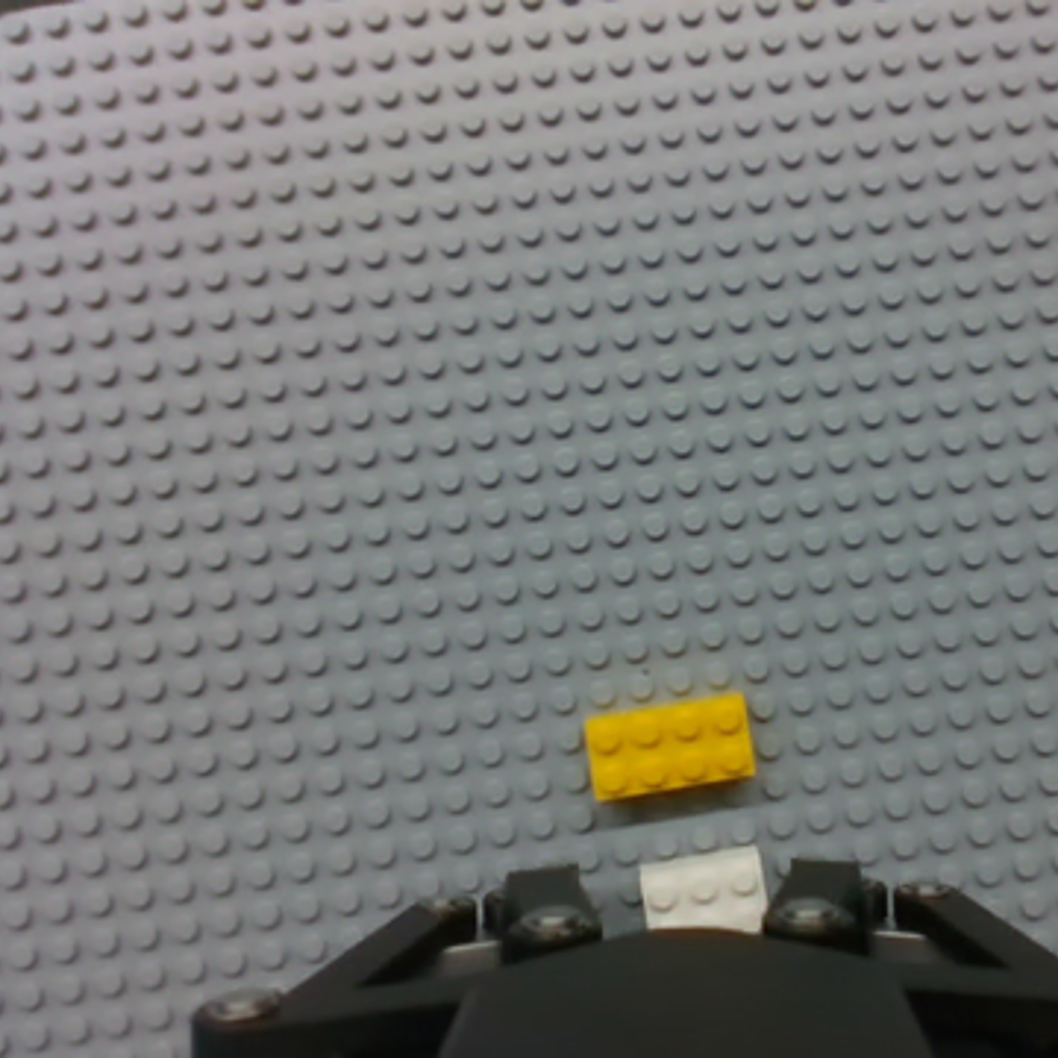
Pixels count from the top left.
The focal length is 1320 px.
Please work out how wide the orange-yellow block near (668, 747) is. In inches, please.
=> The orange-yellow block near (668, 747): about 0.6 inches.
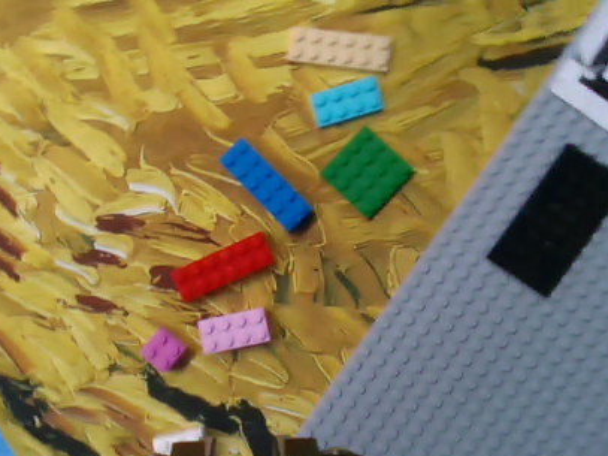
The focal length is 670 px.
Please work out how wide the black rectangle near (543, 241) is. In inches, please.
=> The black rectangle near (543, 241): about 1.3 inches.
